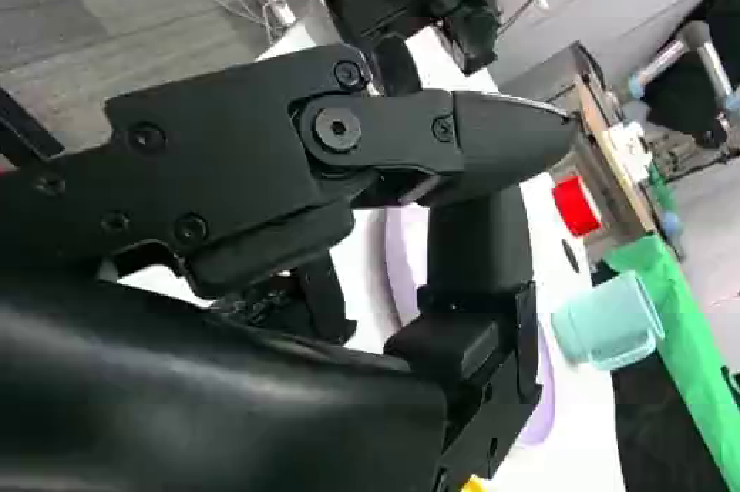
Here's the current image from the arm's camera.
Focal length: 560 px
<question>Quick one: is the mug under 70 millimeters wide?</question>
<answer>No</answer>
<question>How far from the camera would you say the mug is (mm)? Tell me briefly.</question>
<answer>About 550 millimeters from the camera.</answer>
